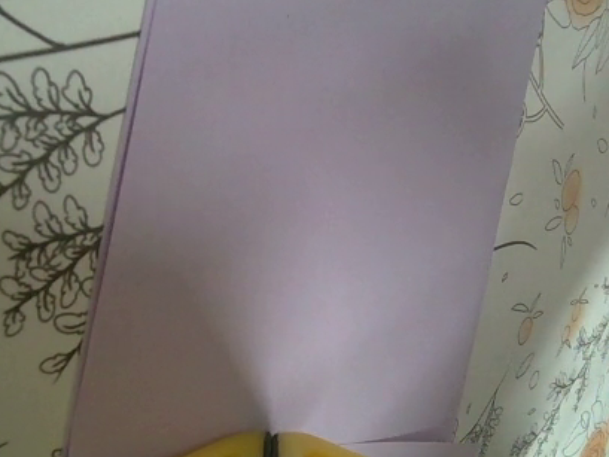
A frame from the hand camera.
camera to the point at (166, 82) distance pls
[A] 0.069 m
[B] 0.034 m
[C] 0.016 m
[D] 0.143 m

A

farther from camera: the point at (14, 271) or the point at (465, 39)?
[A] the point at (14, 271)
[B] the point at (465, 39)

B

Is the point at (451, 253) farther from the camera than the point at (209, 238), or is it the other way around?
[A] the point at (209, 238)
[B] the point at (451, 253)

B

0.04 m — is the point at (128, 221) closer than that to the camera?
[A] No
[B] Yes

A

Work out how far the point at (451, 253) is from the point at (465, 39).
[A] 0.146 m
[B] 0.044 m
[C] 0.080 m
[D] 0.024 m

B

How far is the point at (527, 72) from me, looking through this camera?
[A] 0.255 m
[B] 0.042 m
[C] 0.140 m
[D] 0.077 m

C

